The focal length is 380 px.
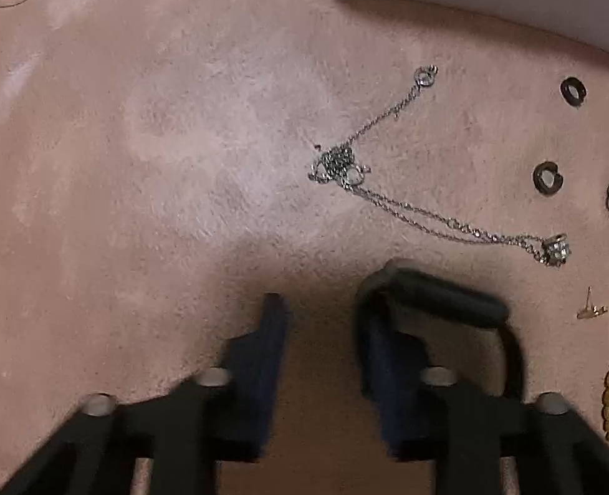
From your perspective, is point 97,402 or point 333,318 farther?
point 333,318

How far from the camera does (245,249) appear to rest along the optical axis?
0.131 metres

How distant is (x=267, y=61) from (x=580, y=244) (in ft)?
0.483

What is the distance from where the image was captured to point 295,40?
5.14 inches

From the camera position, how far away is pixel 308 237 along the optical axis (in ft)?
0.428

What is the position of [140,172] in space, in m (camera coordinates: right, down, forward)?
(-0.061, -0.027, 0.131)

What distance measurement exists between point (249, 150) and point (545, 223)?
11.8 centimetres

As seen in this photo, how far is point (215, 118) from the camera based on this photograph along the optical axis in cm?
13.1

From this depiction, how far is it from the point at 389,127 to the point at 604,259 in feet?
0.368

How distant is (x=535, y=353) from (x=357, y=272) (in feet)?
0.269

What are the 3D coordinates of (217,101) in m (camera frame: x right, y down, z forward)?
(-0.032, -0.053, 0.131)

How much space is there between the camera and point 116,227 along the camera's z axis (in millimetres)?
131

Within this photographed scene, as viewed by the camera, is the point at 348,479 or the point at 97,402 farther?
the point at 348,479

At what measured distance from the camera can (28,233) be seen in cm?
13.1

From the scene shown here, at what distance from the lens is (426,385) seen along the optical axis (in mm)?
79

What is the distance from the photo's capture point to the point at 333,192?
0.130m

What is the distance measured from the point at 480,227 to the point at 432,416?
0.263 ft

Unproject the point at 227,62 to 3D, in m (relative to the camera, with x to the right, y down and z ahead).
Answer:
(-0.030, -0.069, 0.131)

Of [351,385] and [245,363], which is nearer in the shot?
[245,363]

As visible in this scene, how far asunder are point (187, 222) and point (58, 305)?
67mm

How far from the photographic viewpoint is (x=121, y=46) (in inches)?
5.16
